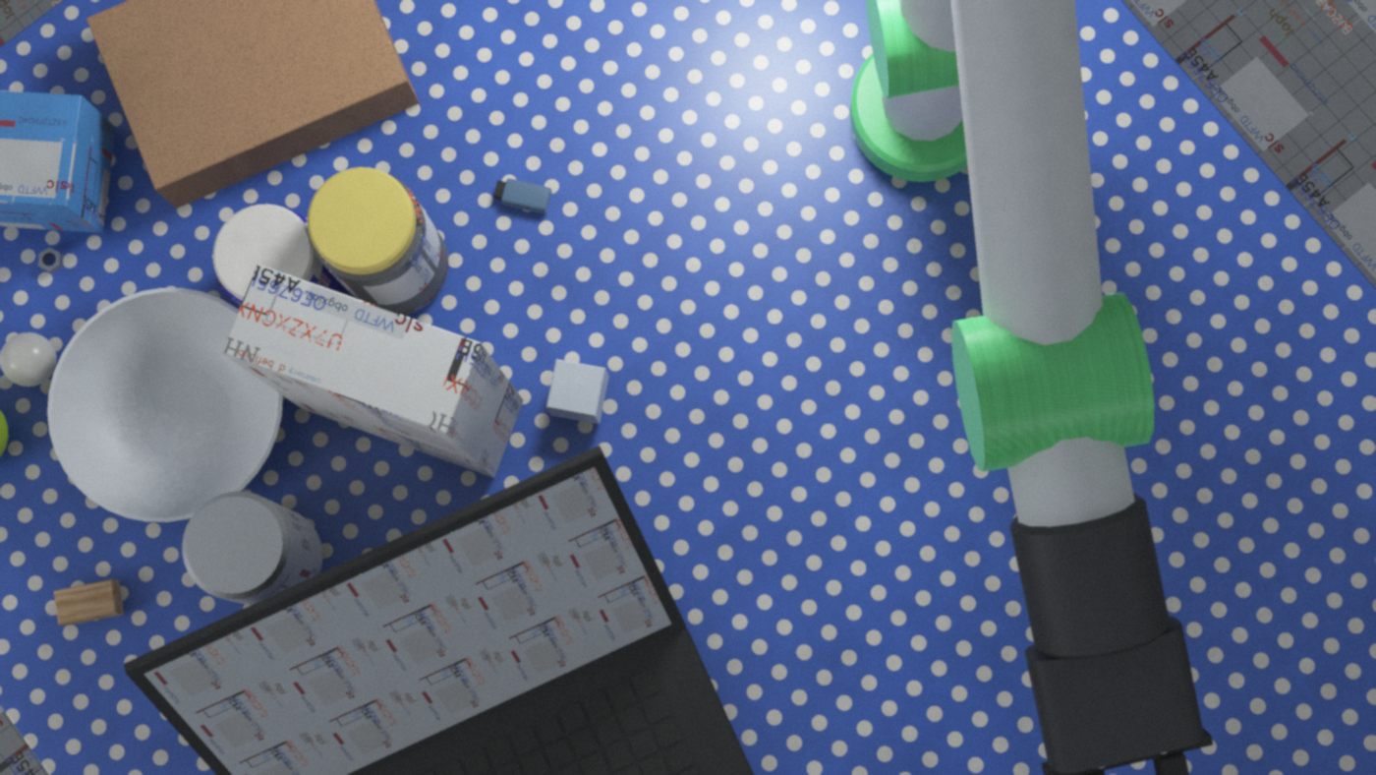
Can you tell me whether the box at x=374, y=370 or the plug at x=523, y=195 is closer to the camera? Answer in a sentence.

Out of the box at x=374, y=370 and the plug at x=523, y=195, closest to the camera is the box.

From where this photo was taken, how far away is the jar at x=377, y=240? (Unit: meters) Answer in a sentence.

In camera coordinates, the jar at x=377, y=240 has a depth of 1.35m.

Estimate how far from the lens pixel x=1173, y=547 is. (Unit: meters) Tell me briefly.

From the viewpoint of this photo, pixel x=1173, y=547 is 1.43m away.

What's the camera's distance to the block at x=577, y=391? (Unit: meters) Answer in a sentence.

The camera sees the block at x=577, y=391 at a depth of 1.43m.

How far is pixel x=352, y=74 from me, looking through this camera? (Unit: meters) Tell me briefly.

The camera is separated from pixel x=352, y=74 by 1.46m.

What's the z-distance of pixel x=175, y=147 from the camera? (Unit: meters) Answer in a sentence.

As far as I can tell, pixel x=175, y=147 is 1.46m from the camera.

In this picture, how far from the camera is pixel x=611, y=7? (Unit: meters) Tell me briefly.

Pixel x=611, y=7 appears at a camera distance of 1.52m.

What's the depth to pixel x=235, y=476? (Unit: meters) Tell me briefly.

Looking through the camera, pixel x=235, y=476 is about 1.45m away.

